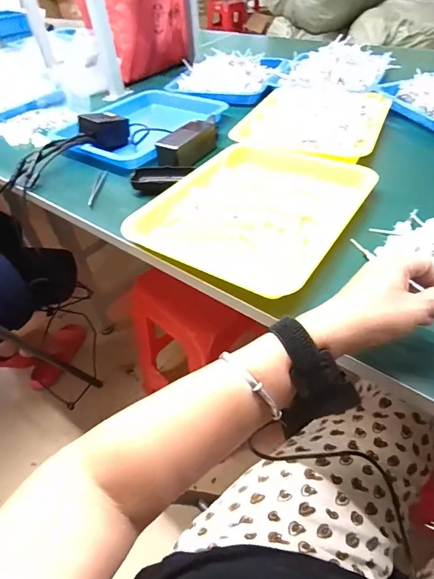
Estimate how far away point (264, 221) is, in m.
0.52
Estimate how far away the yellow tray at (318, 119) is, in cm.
71.7
